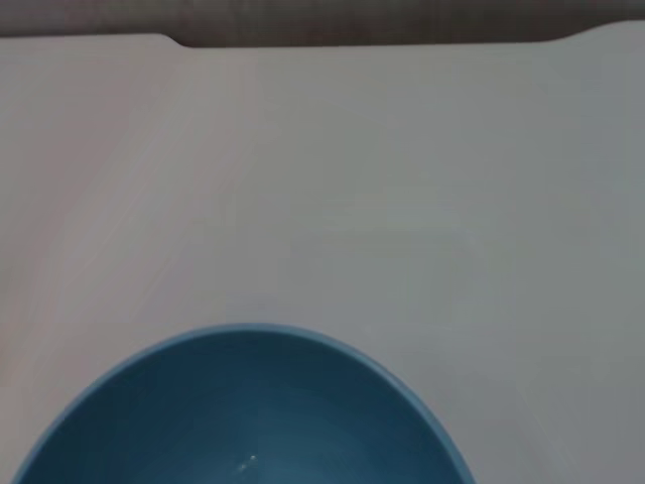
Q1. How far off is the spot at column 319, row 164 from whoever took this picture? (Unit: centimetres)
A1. 41.8

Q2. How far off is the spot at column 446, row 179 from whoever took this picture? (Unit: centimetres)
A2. 38.8

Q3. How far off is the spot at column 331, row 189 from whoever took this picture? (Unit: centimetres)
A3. 40.0

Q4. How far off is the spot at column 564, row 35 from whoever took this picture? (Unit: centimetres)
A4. 51.0

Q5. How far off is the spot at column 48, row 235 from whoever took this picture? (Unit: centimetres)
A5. 42.1

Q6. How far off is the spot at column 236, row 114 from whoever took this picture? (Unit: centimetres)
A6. 47.5

